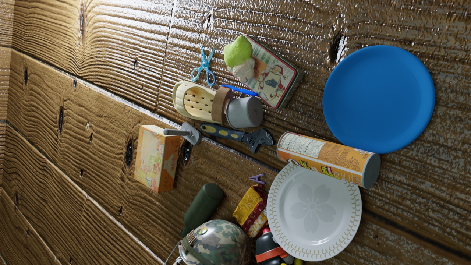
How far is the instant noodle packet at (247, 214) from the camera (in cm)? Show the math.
Edges: (253, 185), (253, 238)
Real size parallel to the image plane ≈ 14.2 cm
Size in pixels = 238 - 185 = 53 px
Focal length ≈ 340 px
Depth = focal length × real size / size in pixels = 340 × 14.2 / 53 = 91.1 cm
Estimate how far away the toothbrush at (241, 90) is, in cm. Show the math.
Edges: (221, 84), (258, 95)
Real size parallel to the image plane ≈ 10.5 cm
Size in pixels = √((258 - 221)² + (95 - 84)²) = 39 px
Depth = focal length × real size / size in pixels = 340 × 10.5 / 39 = 91.5 cm
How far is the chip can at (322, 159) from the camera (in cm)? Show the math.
Edges: (278, 140), (379, 173)
Real size parallel to the image plane ≈ 23.4 cm
Size in pixels = √((379 - 278)² + (173 - 140)²) = 106 px
Depth = focal length × real size / size in pixels = 340 × 23.4 / 106 = 75.1 cm
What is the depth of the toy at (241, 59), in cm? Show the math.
Edges: (241, 35), (241, 82)
Real size parallel to the image plane ≈ 12.2 cm
Size in pixels = 82 - 35 = 47 px
Depth = focal length × real size / size in pixels = 340 × 12.2 / 47 = 88.3 cm
